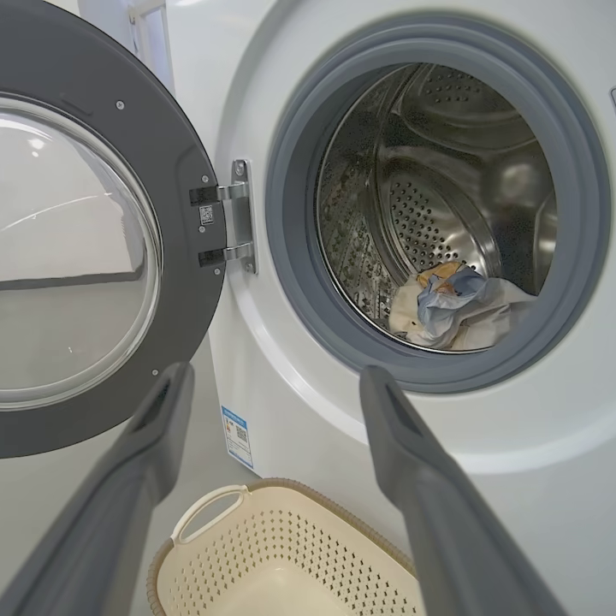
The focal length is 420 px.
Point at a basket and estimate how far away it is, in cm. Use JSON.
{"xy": [246, 547], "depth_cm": 53.4}
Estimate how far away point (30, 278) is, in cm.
39.1
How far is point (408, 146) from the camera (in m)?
0.63
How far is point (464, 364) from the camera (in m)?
0.38
